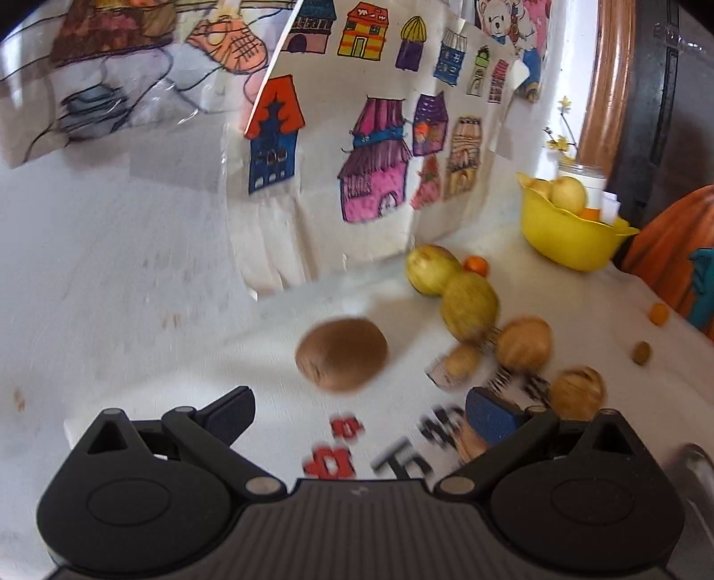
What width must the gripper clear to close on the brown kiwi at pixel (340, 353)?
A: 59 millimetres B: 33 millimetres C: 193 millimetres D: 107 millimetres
A
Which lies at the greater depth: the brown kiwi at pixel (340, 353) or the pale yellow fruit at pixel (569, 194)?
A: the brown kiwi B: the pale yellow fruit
B
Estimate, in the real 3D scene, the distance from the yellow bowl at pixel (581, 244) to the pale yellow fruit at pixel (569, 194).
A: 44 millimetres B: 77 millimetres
B
